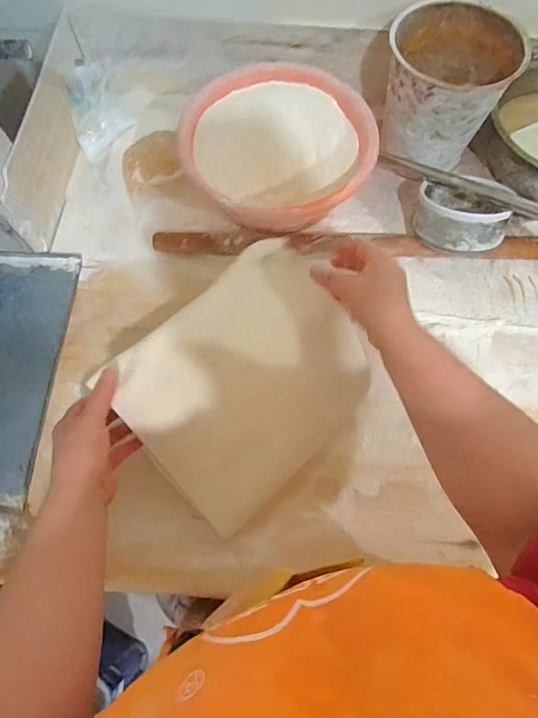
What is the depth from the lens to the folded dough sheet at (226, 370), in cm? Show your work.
Opposite edges: (154, 464), (341, 309)
Physical size across the line of sight ≈ 28.7 cm
Size in the image = sqrt((341 - 154)^2 + (464 - 309)^2) = 243 px
Focal length ≈ 440 px
Depth = focal length * physical size / size in the image = 440 * 28.7 / 243 = 52.0 cm
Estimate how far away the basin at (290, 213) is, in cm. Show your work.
Opposite edges: (176, 147), (379, 147)
Physical size across the line of sight ≈ 29.4 cm
Size in the image = 379 - 176 = 203 px
Depth = focal length * physical size / size in the image = 440 * 29.4 / 203 = 63.7 cm
